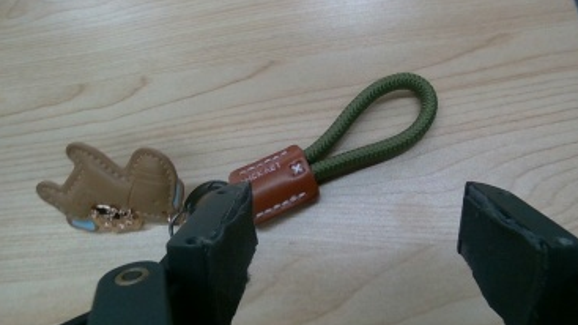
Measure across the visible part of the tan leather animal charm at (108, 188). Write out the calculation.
True size ~ 5.4 cm
Edges: (41, 183), (183, 195)
Size in the image = sqrt((183 - 41)**2 + (195 - 183)**2) = 143 px
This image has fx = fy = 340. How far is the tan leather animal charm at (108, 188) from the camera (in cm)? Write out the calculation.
Depth = focal length * true size / size in the image = 340 * 5.4 / 143 = 12.8 cm
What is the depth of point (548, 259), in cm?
6.5
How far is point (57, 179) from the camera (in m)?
0.159
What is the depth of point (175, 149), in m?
0.159
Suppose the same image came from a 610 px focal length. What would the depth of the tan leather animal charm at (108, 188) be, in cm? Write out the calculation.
Depth = focal length * true size / size in the image = 610 * 5.4 / 143 = 23.0 cm
